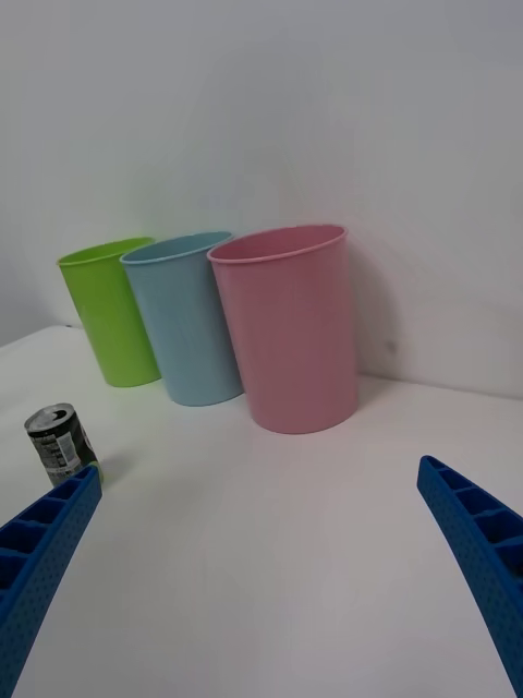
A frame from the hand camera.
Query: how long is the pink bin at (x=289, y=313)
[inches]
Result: About 10.4 inches
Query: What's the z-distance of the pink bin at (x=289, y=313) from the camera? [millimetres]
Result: About 455 millimetres
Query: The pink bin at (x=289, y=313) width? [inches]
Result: About 5.7 inches
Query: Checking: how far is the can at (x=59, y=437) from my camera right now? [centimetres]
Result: About 45.0 centimetres
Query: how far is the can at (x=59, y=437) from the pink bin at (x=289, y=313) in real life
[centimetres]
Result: About 27.6 centimetres
